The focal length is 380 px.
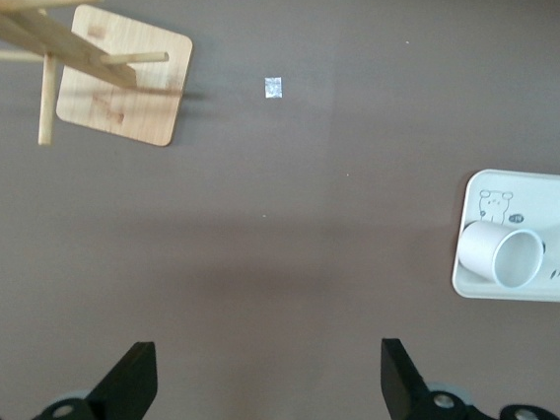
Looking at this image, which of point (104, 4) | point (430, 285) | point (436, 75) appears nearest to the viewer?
point (104, 4)

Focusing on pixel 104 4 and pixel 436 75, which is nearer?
pixel 104 4

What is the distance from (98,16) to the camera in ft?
1.733

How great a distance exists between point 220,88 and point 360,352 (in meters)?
0.488

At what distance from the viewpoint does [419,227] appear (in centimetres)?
62.0

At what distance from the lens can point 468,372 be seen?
0.673 meters

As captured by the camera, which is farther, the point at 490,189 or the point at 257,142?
the point at 490,189

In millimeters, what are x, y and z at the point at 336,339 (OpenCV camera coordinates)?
(96, 219, 644)

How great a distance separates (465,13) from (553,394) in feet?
2.296

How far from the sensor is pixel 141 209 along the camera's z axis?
0.584m

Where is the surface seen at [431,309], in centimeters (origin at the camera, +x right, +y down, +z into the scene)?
(26.0, 17.0, 64.7)

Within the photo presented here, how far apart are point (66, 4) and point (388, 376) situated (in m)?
0.277

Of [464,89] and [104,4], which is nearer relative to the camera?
[104,4]

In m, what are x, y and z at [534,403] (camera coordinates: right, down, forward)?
(0.478, 0.363, 0.696)

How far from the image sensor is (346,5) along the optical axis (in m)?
0.553

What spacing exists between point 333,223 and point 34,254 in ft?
1.503

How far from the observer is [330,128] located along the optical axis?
583 millimetres

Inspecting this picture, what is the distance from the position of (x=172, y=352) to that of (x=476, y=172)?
578 millimetres

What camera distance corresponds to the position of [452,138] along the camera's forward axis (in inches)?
23.57

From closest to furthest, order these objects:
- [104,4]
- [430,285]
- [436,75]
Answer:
1. [104,4]
2. [436,75]
3. [430,285]

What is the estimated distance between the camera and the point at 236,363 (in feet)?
2.095

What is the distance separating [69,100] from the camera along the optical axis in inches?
21.52

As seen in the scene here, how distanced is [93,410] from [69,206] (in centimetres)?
53.4
